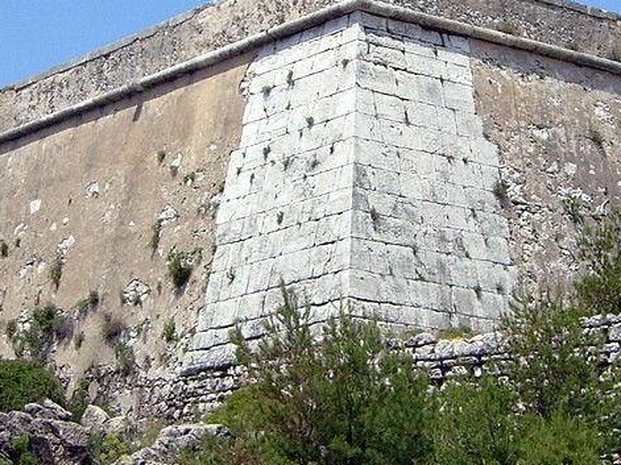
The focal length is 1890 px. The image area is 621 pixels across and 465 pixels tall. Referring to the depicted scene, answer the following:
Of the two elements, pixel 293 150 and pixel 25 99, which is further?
pixel 25 99

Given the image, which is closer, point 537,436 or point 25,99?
point 537,436

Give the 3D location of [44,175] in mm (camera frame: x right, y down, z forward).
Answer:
(-3470, -742, 24698)

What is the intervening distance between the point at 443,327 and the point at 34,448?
4499 mm

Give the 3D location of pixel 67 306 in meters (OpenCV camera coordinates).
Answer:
(-2.87, 0.87, 22.55)

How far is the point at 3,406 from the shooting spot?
1920 cm

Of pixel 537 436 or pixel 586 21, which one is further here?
pixel 586 21

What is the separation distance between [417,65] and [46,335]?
5696 mm

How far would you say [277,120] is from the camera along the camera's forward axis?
810 inches

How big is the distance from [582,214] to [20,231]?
7643mm

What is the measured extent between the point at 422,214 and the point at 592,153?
3217 millimetres

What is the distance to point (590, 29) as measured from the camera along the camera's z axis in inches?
879

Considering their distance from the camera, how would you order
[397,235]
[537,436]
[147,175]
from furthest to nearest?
[147,175] → [397,235] → [537,436]

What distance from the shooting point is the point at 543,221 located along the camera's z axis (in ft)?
67.4

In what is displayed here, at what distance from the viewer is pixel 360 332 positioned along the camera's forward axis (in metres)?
15.2

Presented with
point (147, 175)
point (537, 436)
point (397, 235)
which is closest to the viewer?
point (537, 436)

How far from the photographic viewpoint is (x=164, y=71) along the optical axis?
22810 millimetres

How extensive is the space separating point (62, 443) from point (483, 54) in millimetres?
7206

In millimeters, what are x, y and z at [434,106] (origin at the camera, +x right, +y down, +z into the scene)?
(1332, -1360, 20223)

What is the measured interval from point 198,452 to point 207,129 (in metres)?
7.50

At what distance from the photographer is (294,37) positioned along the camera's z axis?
2095 centimetres

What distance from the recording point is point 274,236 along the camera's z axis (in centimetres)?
1960

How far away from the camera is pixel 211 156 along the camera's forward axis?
21432mm
